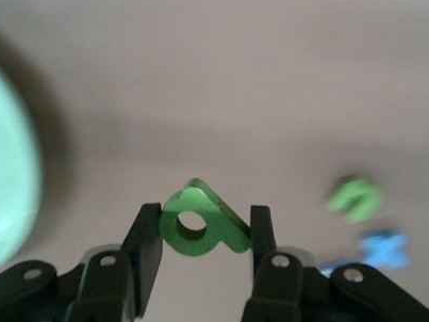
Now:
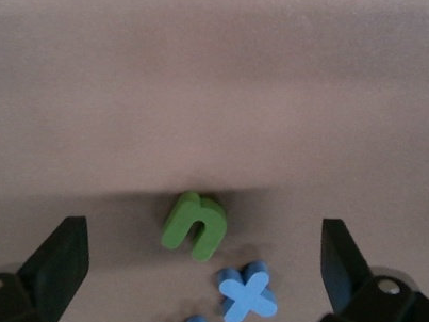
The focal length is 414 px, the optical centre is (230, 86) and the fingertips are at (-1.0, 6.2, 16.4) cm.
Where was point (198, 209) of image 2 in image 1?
[361, 187]
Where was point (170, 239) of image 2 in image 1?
[334, 204]
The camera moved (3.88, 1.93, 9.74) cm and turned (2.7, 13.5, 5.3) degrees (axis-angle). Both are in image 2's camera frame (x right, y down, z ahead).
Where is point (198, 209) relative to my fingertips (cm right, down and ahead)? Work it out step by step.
Same point in image 1: (361, 187)
Lens distortion: small
Corrected for the turn = (361, 187) rotated by (-2.7, -13.5, -5.3) degrees = (270, 195)
Disparity in x = 270 − 198 = 72 px
Pixels from centre = 270 − 230 = 40 px
Depth = (focal length × move right − pixels from centre × move ahead) / disparity = (414 × 3.88 − 40 × 9.74) / 72 = (1606.32 − 389.6) / 72 = 1216.72 / 72 = 16.9 cm
Right of the camera = (x − centre x) × depth / focal length = (198 − 230) × 16.9 / 414 = -1.3 cm
Down from the camera = (y − centre y) × depth / focal length = (209 − 86) × 16.9 / 414 = 5.0 cm
Offset = (right, down, depth) − fingertips = (-1.3, 5.0, 16.9) − (-1.0, 6.2, 16.4) = (-0.3, -1.2, 0.5) cm
Would the fingertips close on that exact spot? maybe
